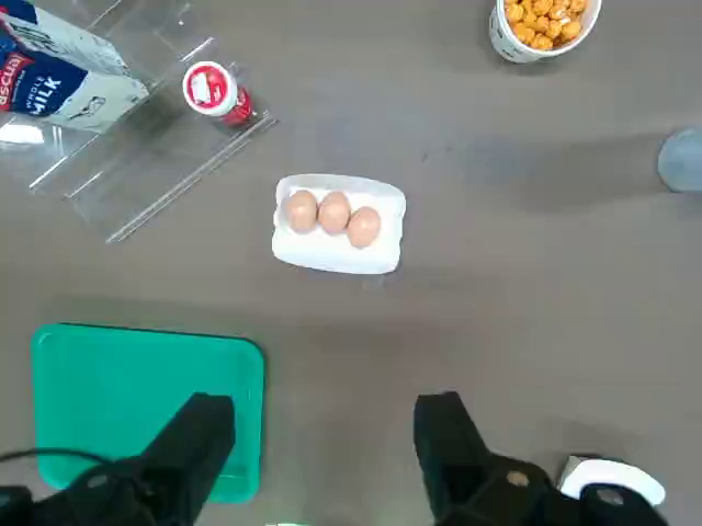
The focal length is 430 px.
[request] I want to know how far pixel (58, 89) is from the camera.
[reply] 14.4 in
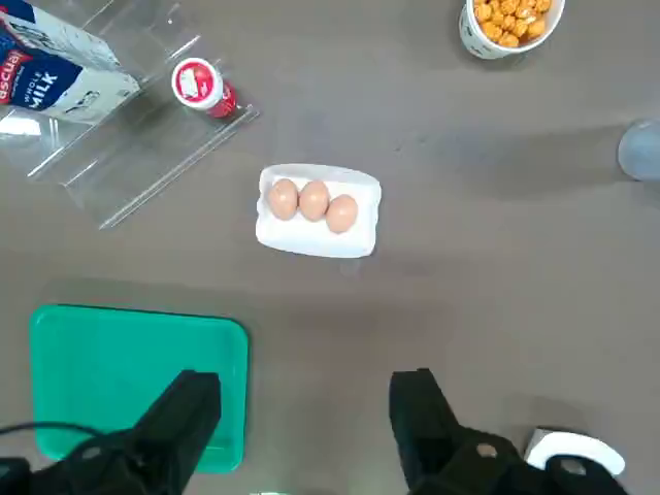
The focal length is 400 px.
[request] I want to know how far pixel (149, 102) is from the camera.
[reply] 22.4 in
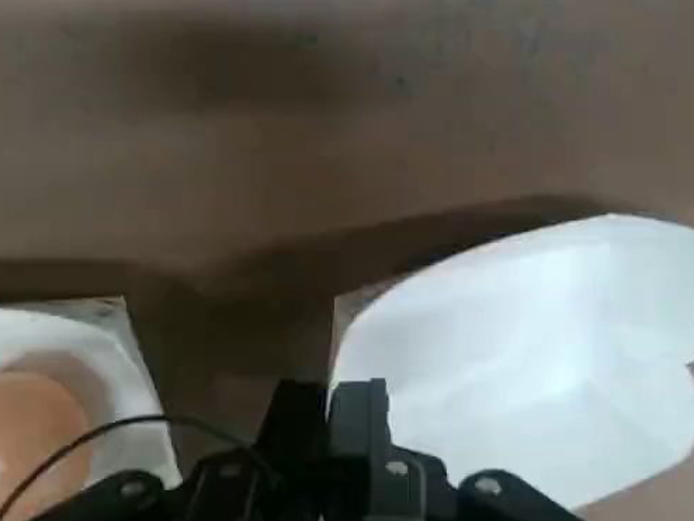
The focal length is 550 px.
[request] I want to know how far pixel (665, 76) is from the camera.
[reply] 7.2 in
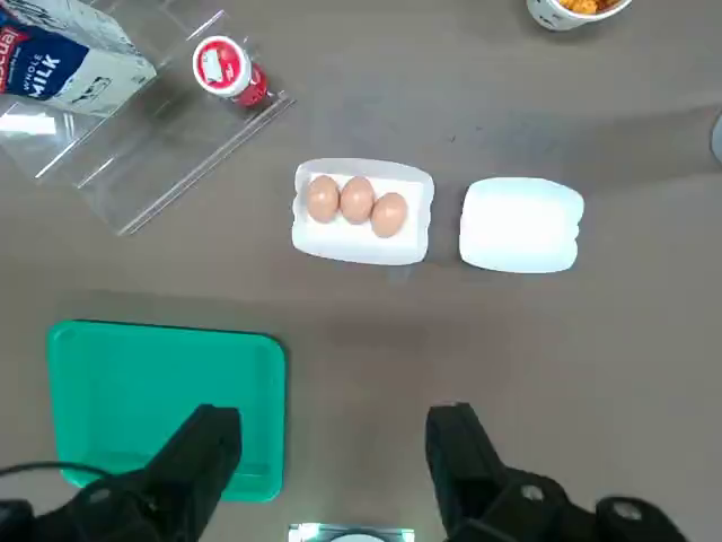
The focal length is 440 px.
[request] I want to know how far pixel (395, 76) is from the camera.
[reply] 21.1 in
